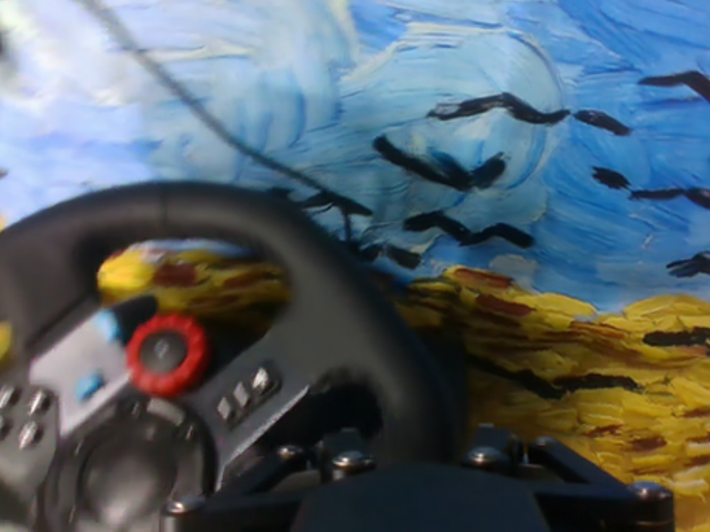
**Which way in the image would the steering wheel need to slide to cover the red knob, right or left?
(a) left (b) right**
b

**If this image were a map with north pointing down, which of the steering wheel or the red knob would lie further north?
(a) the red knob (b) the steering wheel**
b

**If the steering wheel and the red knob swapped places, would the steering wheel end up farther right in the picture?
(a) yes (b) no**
a

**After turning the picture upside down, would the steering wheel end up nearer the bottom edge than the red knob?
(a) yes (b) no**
b

